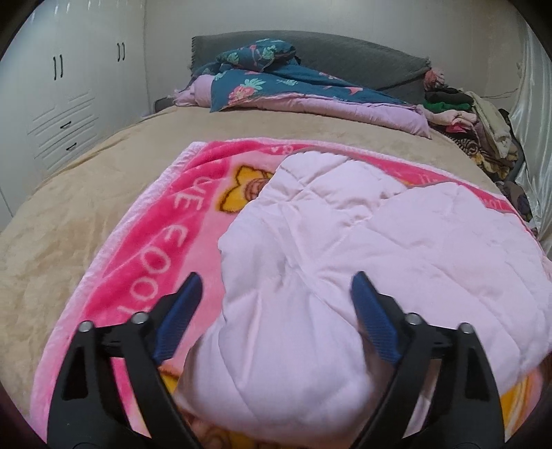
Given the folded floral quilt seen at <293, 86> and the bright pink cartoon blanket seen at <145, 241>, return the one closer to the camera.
The bright pink cartoon blanket

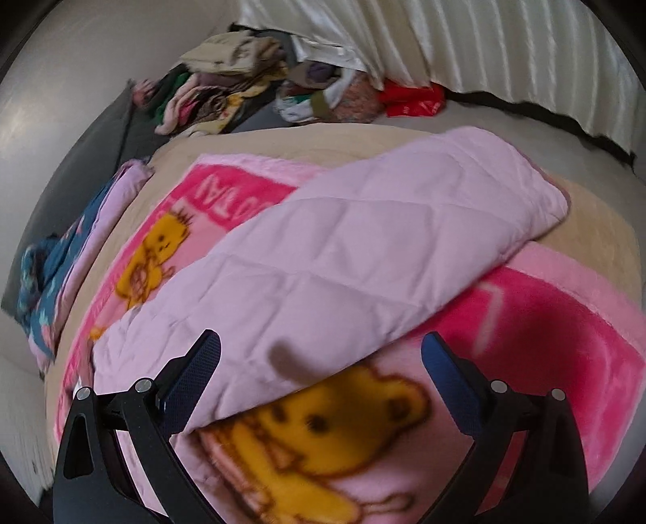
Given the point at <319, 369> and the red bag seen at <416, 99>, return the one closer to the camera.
The point at <319, 369>

